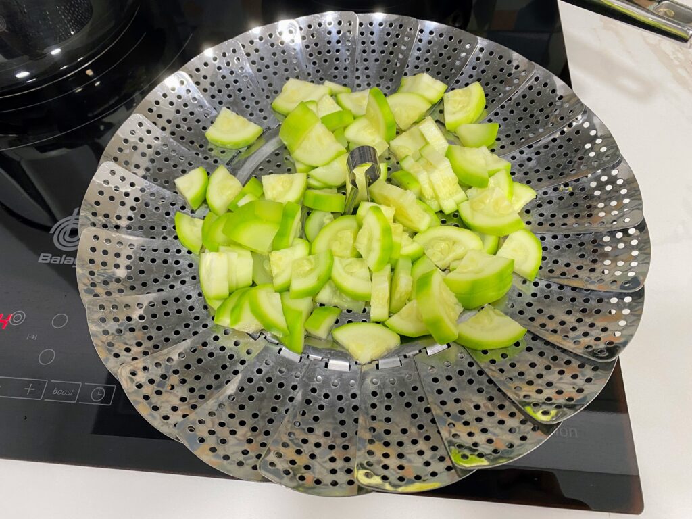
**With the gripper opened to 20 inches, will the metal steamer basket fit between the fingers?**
yes

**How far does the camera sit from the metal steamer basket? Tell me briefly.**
Approximately 11.7 inches.

